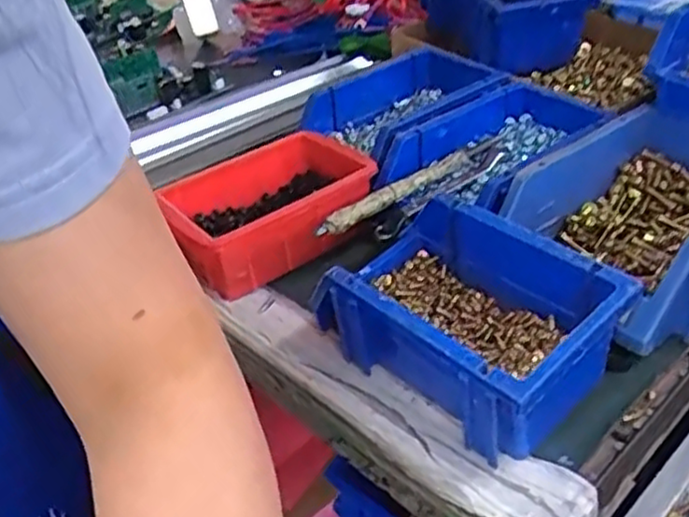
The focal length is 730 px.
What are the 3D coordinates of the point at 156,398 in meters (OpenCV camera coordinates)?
(-0.067, 0.050, 0.260)

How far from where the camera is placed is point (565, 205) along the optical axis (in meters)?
0.495

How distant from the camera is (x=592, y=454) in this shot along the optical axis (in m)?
0.382

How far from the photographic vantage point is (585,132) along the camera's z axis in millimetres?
536

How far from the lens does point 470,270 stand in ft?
1.489

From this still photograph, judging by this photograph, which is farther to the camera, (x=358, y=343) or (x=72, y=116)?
(x=358, y=343)

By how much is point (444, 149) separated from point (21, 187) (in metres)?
0.390

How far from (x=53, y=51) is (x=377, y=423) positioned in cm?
26.1

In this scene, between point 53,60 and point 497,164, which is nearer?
point 53,60

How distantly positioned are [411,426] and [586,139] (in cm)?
25.1

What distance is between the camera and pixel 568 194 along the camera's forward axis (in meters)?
0.498

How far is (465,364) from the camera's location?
1.137ft

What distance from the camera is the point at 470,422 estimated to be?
0.376 meters

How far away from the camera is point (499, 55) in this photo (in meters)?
0.658

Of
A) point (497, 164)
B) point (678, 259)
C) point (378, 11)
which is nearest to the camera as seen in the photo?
point (678, 259)

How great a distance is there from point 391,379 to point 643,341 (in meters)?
0.142

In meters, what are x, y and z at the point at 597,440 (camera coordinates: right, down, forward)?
(0.134, 0.097, 0.387)

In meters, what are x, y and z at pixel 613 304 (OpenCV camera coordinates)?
(0.133, 0.023, 0.360)

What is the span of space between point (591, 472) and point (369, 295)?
0.145 m

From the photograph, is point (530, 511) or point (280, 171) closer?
point (530, 511)

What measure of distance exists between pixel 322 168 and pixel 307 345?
0.169 m

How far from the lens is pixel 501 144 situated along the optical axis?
0.568 meters

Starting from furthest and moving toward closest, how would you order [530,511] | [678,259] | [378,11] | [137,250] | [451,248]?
[378,11] → [451,248] → [678,259] → [530,511] → [137,250]
